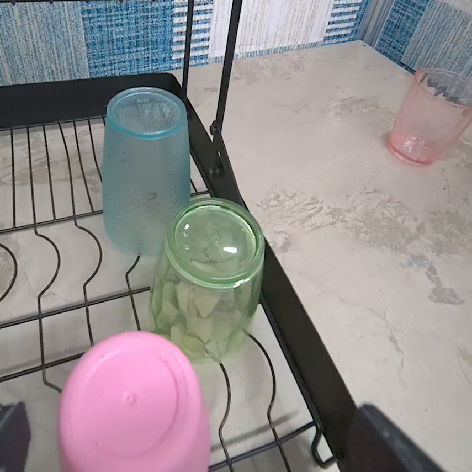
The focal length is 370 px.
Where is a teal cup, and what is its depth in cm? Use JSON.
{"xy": [147, 168], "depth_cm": 26.6}
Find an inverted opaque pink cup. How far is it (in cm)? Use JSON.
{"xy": [132, 444], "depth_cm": 14.2}
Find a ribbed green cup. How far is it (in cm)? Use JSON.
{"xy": [208, 284], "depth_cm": 21.4}
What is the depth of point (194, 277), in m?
0.216
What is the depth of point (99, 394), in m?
0.153
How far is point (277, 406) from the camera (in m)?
0.261
